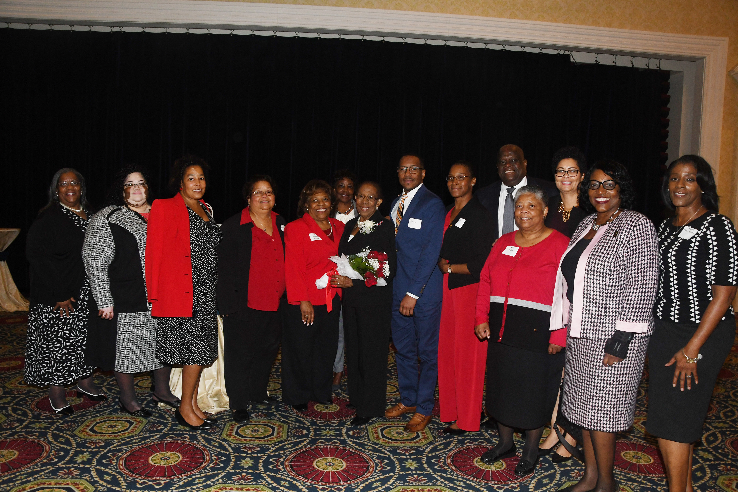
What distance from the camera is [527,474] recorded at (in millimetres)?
2797

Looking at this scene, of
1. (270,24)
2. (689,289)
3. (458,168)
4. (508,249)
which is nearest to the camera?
(689,289)

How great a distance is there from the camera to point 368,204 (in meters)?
3.37

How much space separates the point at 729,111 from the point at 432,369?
7527 mm

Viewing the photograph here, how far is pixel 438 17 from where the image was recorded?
22.5 feet

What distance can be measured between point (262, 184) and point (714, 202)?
9.07 ft

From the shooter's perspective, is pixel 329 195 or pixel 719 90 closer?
pixel 329 195

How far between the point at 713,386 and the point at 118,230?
3.69 metres

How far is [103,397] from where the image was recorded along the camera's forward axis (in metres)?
3.86

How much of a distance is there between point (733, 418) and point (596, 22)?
593cm

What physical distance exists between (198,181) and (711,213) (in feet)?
10.1

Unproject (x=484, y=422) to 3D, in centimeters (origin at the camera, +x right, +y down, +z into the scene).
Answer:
(86, 131, 348)

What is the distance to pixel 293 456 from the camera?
9.81ft

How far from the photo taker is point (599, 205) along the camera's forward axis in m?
2.45

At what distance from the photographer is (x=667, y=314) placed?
2.30 m

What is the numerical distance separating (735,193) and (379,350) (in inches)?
296

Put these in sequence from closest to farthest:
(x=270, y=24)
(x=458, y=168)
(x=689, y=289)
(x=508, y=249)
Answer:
(x=689, y=289), (x=508, y=249), (x=458, y=168), (x=270, y=24)

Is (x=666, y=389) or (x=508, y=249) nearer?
(x=666, y=389)

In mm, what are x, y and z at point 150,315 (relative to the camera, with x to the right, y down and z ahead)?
(-1628, 516, 3490)

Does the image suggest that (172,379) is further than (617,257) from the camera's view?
Yes

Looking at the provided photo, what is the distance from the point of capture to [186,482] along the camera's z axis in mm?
2645

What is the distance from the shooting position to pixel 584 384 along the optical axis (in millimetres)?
2377

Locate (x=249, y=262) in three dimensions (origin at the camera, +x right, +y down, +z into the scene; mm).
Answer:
(-883, 121, 3465)
